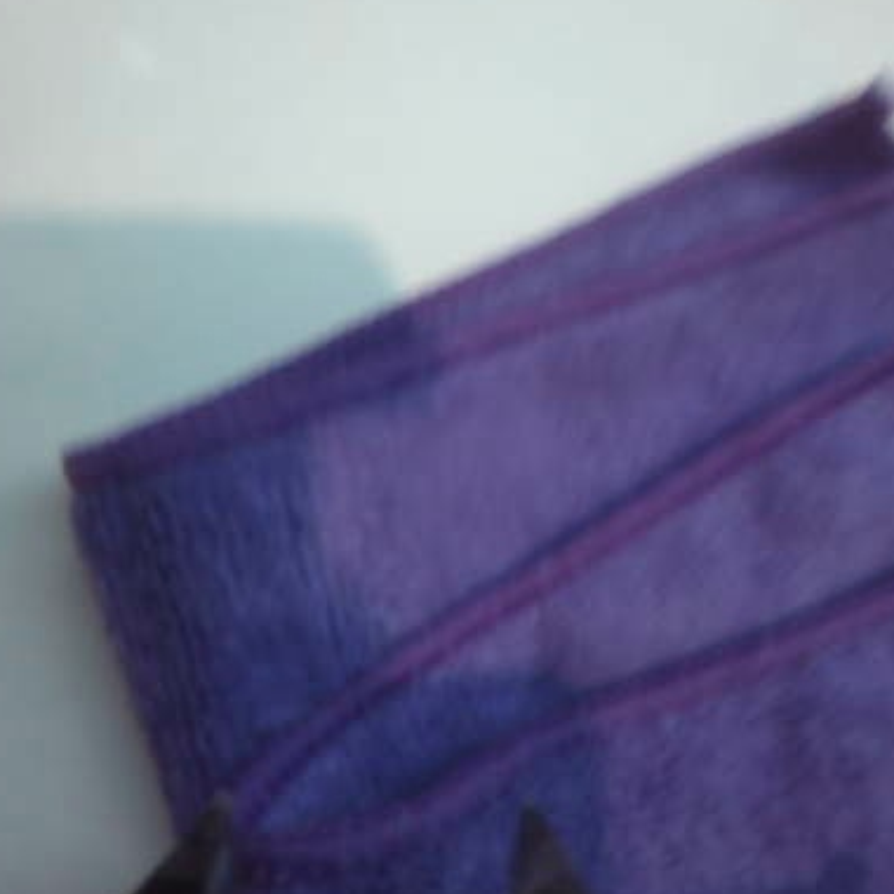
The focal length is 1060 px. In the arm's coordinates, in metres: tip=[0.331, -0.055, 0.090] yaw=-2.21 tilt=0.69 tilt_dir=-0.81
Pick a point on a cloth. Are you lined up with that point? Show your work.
Cloth: at (695, 561)
Spot straight below the gripper: (356, 773)
Offset right in the picture ≈ 0.049 m
Offset up in the picture ≈ 0.029 m
Picture right, in the arm's axes = (cos(yaw), sin(yaw)) = (cos(-2.21), sin(-2.21)) = (-0.597, -0.803)
Picture up, in the arm's axes = (-sin(yaw), cos(yaw)) = (0.803, -0.597)
Move = offset right × picture right + offset up × picture up = 0.049 × (-0.597, -0.803) + 0.029 × (0.803, -0.597) = (-0.006, -0.057) m
Goal = tip + move = (0.331, -0.055) + (-0.006, -0.057) = (0.325, -0.112) m
Length of the move = √((-0.006)² + (-0.057)²) = 0.057 m
Lined up (within 0.02 m)? 0.057 ≥ 0.02, so no
